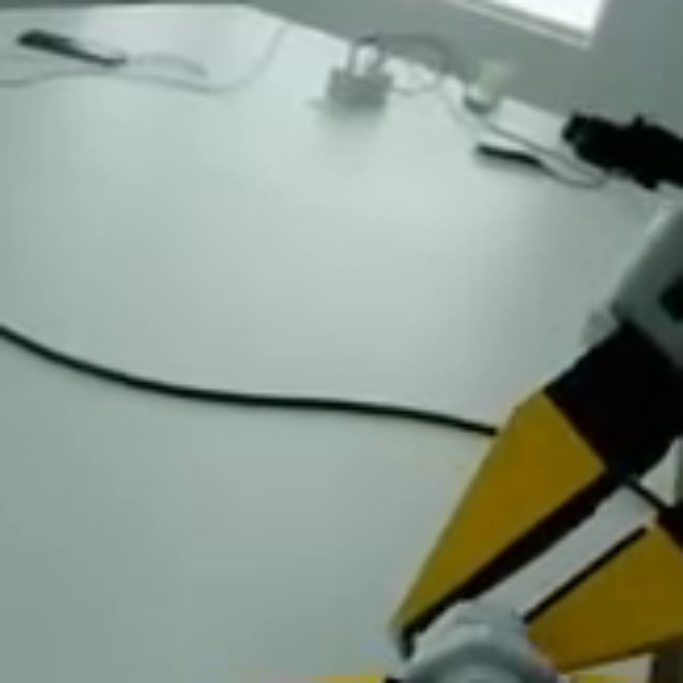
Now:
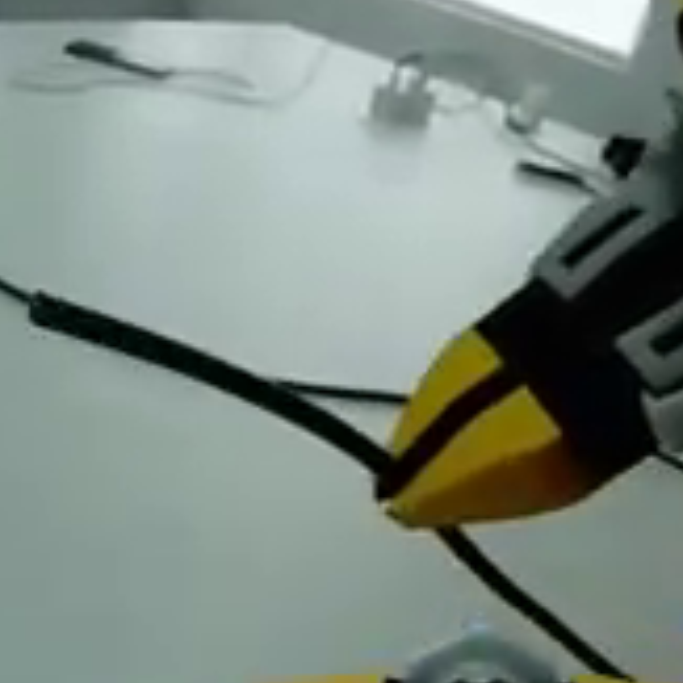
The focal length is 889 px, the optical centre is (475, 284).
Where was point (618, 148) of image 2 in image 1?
[580, 129]
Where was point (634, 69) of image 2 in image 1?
[598, 45]
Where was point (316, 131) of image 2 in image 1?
[272, 117]
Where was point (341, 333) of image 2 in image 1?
[303, 329]
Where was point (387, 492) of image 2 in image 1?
moved
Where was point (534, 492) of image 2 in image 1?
moved
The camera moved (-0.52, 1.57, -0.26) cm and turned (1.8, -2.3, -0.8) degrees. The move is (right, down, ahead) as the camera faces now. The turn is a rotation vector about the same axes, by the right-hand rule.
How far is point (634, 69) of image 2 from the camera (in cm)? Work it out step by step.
Same point in image 1: (598, 45)
Lens distortion: too large to triangulate
Depth by eye ≈ 234.9 cm
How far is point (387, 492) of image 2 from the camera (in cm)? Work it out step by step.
Same point in image 1: it moved, so can't triangulate
Depth by eye ≈ 22.5 cm
